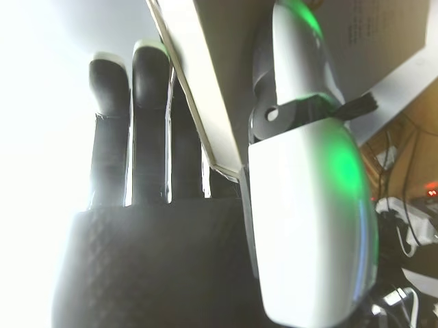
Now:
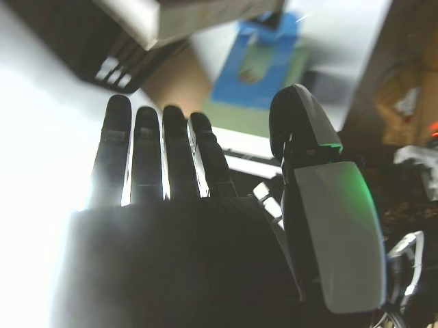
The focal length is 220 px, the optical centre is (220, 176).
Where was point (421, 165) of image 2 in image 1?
[400, 218]
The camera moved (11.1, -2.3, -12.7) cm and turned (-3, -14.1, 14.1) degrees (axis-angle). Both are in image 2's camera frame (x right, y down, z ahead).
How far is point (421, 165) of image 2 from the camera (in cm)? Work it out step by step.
In image 1: (400, 218)
Lens distortion: too large to triangulate
Depth ≈ 62.7 cm
